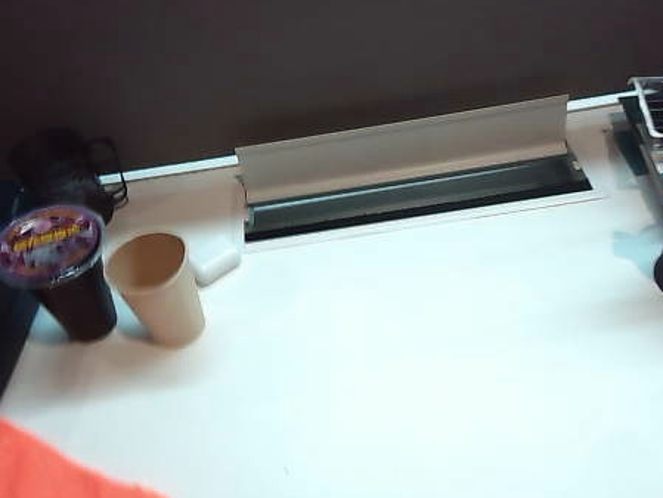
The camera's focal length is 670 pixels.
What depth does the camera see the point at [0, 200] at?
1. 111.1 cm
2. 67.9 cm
2. 67.9 cm
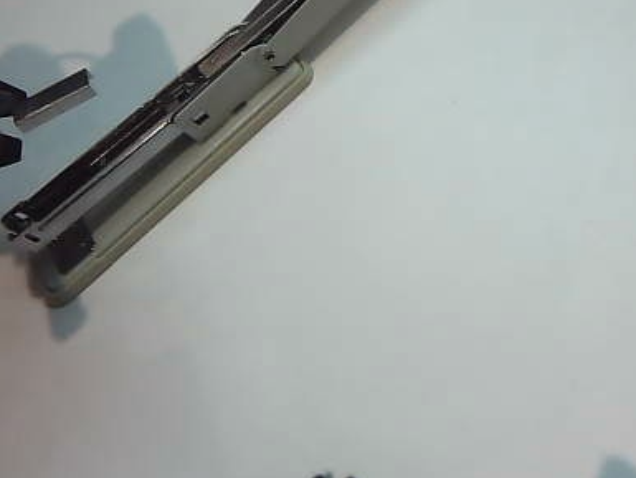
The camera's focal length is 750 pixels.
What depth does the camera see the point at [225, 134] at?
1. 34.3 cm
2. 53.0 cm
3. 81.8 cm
1. 34.3 cm
